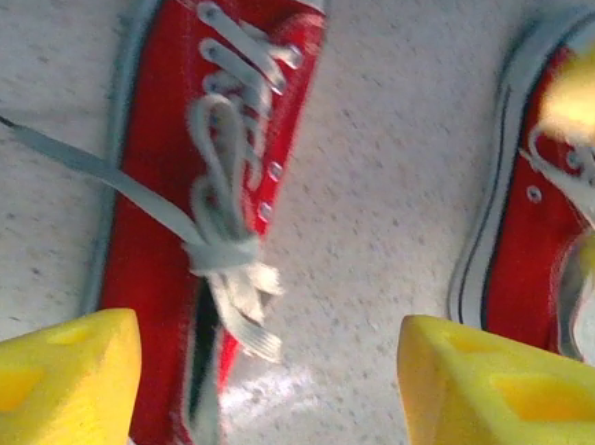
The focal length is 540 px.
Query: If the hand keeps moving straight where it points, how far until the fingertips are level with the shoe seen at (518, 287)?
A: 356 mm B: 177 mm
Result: B
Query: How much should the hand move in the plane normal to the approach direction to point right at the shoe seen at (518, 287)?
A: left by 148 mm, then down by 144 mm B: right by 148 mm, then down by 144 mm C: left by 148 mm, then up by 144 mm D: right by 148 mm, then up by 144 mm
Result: B
